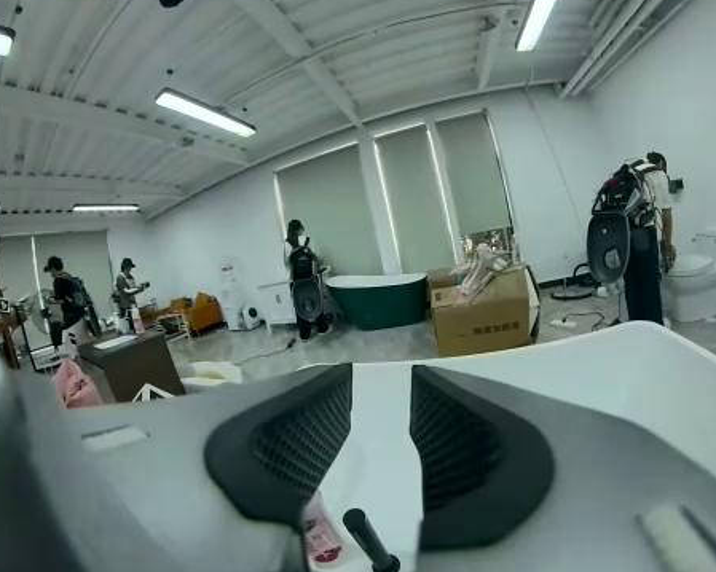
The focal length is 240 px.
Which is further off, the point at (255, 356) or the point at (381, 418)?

The point at (255, 356)

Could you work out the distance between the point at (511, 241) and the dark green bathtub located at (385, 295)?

1.88 m

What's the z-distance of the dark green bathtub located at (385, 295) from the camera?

2.79 m

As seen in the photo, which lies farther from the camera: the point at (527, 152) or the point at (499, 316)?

The point at (527, 152)

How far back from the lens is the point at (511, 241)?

2.83 m

